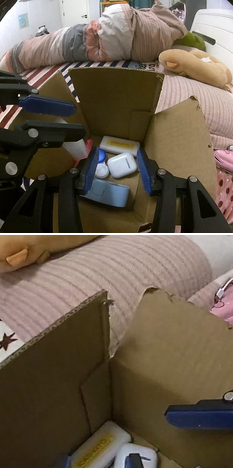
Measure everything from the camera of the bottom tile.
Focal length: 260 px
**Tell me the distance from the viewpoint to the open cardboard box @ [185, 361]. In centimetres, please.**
About 18.5 cm.

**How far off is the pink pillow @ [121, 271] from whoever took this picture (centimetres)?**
About 34.4 cm.

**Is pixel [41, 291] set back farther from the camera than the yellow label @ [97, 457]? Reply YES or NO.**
YES.

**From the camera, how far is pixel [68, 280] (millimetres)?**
About 345 mm.

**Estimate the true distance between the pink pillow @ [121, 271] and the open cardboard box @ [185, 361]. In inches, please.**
About 7.9 in.

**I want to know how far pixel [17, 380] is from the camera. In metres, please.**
About 0.144 m.

